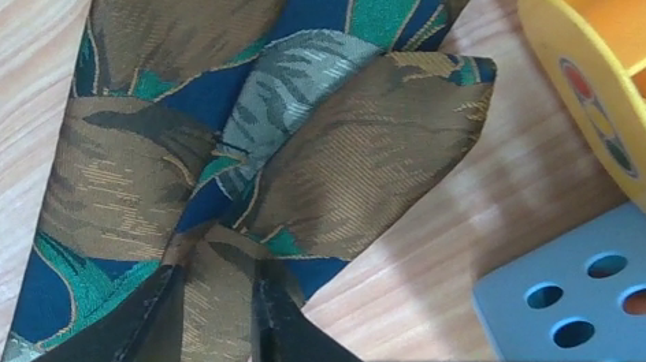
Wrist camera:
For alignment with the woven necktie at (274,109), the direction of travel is right.
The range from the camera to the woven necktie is 5.4 inches.
